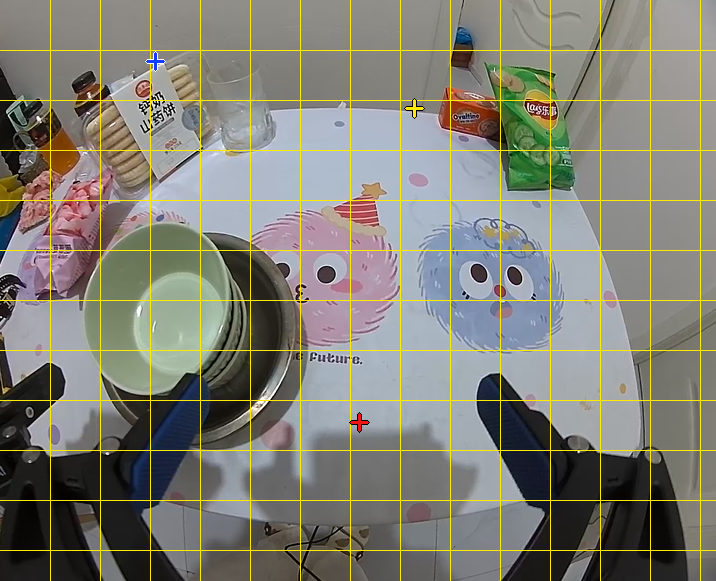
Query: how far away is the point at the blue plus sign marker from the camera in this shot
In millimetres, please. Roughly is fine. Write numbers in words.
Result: Seven hundred millimetres
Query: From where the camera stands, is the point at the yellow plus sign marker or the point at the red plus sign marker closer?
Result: The point at the red plus sign marker
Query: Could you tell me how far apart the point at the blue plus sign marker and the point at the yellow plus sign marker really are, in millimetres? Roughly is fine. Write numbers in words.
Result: Nine hundred thirty-three millimetres
